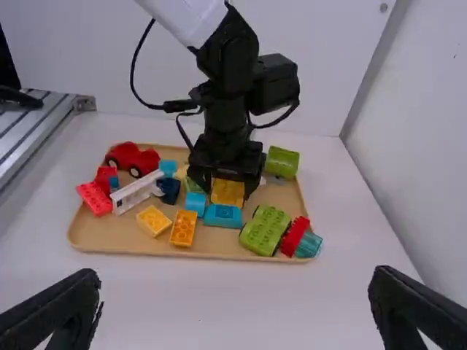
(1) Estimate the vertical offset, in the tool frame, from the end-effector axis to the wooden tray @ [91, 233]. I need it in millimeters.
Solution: down 187 millimeters
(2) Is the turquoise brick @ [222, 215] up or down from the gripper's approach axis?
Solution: down
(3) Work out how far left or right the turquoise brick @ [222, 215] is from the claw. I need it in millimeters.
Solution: left 22 millimeters
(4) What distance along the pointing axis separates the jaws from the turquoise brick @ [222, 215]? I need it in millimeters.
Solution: about 321 millimeters
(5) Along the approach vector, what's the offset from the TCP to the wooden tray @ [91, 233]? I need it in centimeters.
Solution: about 27.5 centimeters
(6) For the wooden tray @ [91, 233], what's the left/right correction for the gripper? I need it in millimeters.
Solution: left 215 millimeters
